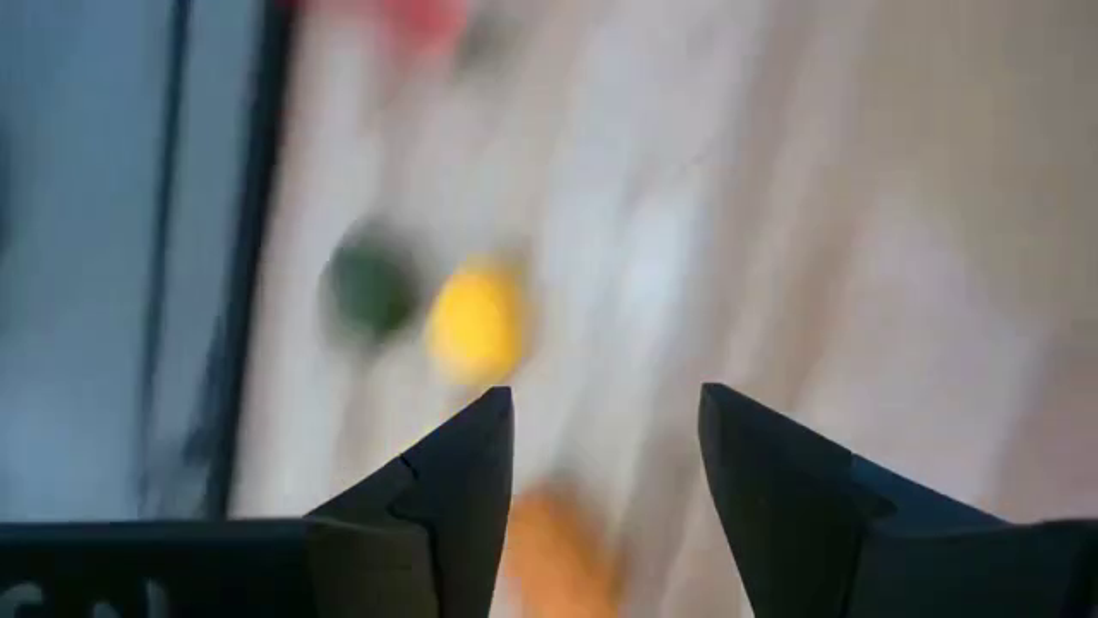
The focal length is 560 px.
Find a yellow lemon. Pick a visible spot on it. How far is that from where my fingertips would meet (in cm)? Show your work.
Where the fingertips would meet: at (606, 412), depth ≈ 11.0 cm
Yellow lemon: at (477, 311), depth ≈ 32.3 cm
Forward = object depth − fingertip depth = 32.3 − 11.0 = 21.3 cm
Right of the fingertips ≈ -5.5 cm
Down from the fingertips ≈ -2.1 cm
Total distance = √(forward² + right² + down²) = √(21.3² + (-5.5)² + (-2.1)²) = 22.1 cm
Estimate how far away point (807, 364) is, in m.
0.30
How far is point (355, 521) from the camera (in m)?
0.06
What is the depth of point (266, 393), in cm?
44.8
